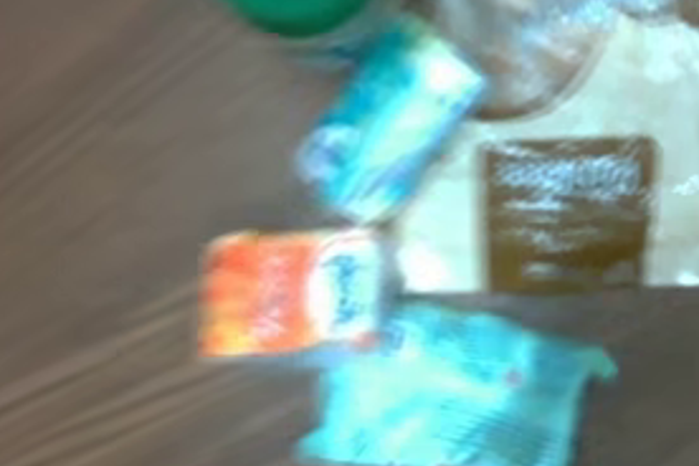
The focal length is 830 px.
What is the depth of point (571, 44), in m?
0.324
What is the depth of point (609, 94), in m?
0.320
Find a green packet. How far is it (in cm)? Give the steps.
Position in the image: (454, 403)
Opposite edges: (323, 373), (576, 425)
Size in pixels = √((576 − 323)² + (425 − 373)²) = 258 px
Physical size ≈ 10.9 cm
Depth = focal length × physical size ÷ size in pixels = 830 × 10.9 ÷ 258 = 35.1 cm
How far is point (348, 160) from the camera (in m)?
0.316
